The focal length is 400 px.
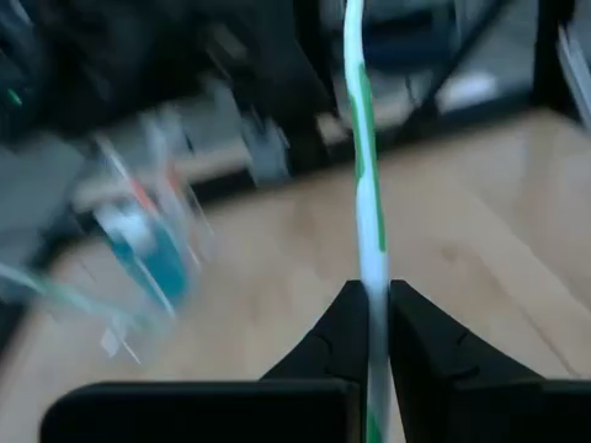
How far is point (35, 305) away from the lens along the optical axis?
1.577 ft

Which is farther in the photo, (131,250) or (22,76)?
(131,250)

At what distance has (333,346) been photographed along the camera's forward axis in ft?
0.223

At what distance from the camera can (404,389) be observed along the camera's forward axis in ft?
0.258

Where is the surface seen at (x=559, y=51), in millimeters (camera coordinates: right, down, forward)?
(346, -224, 488)

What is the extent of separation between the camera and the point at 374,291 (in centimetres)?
9.7

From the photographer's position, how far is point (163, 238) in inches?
16.29

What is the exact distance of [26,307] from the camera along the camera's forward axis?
1.577 ft

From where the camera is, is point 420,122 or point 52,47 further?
point 420,122

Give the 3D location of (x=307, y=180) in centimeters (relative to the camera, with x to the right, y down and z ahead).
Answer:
(1.7, -5.6, 54.8)

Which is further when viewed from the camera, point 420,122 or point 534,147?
point 420,122

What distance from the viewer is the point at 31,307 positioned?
18.91 inches

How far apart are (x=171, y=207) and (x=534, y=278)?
365mm

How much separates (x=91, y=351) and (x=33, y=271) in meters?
0.176

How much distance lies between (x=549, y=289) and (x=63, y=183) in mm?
3129

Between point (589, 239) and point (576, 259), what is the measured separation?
31 mm

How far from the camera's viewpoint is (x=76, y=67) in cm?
24.7

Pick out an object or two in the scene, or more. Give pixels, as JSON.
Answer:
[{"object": "clear cup", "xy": [150, 234]}, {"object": "green-white toothbrush", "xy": [363, 185]}]
